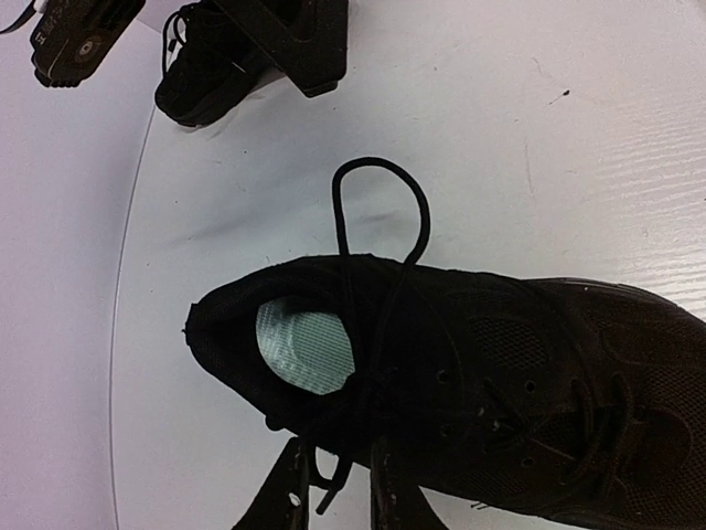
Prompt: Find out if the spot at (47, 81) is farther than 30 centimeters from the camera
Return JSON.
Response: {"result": false}

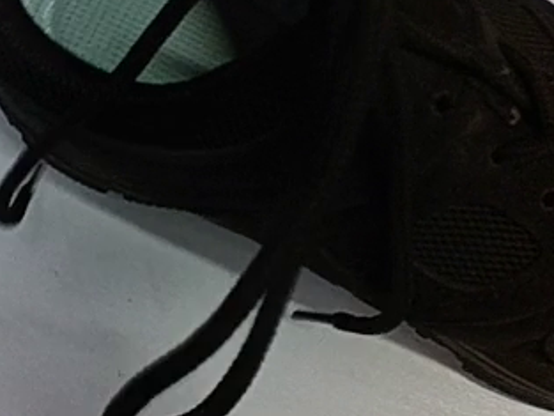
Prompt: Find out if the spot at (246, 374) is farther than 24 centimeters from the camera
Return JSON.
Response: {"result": false}

